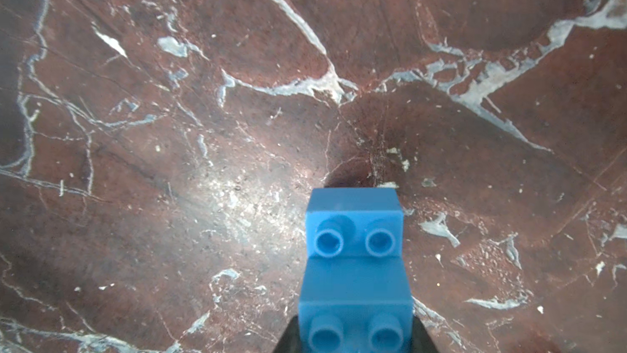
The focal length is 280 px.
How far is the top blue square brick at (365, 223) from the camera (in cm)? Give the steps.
Actual span ≈ 3.1 cm
Edge pixels: (305, 223), (402, 223)
Span in the image = 402 - 305 = 97 px
Distance from the camera = focal length × actual span / span in the image = 280 × 3.1 / 97 = 8.9 cm
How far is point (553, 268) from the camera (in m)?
0.17
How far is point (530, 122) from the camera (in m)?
0.14
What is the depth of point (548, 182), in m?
0.15
